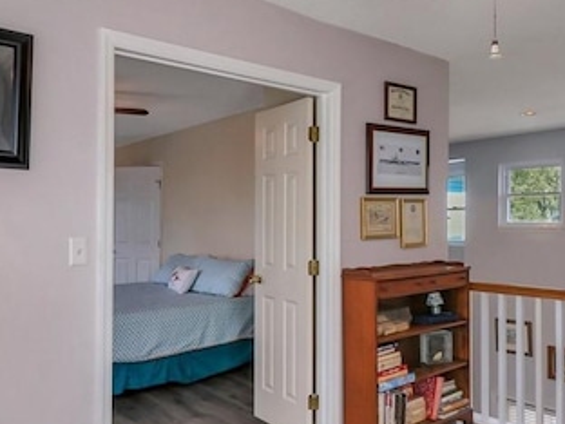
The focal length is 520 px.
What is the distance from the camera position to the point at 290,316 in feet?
10.2

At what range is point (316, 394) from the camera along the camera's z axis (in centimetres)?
293

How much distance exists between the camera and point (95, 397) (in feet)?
7.16

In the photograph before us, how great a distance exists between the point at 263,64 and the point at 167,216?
4.08 metres

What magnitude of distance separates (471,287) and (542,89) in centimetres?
211

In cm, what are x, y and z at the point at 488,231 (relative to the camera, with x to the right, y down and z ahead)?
(292, 27, 697)

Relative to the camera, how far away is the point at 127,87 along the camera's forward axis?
441 centimetres

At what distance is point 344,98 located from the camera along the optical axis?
117 inches

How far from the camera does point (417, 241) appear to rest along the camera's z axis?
3.27 metres

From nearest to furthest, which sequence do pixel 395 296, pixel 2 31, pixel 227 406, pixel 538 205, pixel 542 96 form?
pixel 2 31, pixel 395 296, pixel 227 406, pixel 542 96, pixel 538 205

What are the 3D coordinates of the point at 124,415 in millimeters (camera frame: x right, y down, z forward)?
(-1044, 1383, 3621)

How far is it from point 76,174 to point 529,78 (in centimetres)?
337

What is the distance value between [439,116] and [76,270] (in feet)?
7.94

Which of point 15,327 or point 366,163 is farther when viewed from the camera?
point 366,163

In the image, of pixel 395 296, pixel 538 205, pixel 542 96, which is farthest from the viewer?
pixel 538 205

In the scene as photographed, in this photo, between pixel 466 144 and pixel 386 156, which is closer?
pixel 386 156

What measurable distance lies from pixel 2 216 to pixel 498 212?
6.27 meters

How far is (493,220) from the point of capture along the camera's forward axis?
690cm

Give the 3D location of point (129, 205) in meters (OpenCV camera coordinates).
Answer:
(-1.87, -0.07, 6.81)

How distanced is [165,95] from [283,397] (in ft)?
9.12

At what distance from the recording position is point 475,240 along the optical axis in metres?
7.15

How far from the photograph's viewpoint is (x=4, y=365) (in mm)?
2010
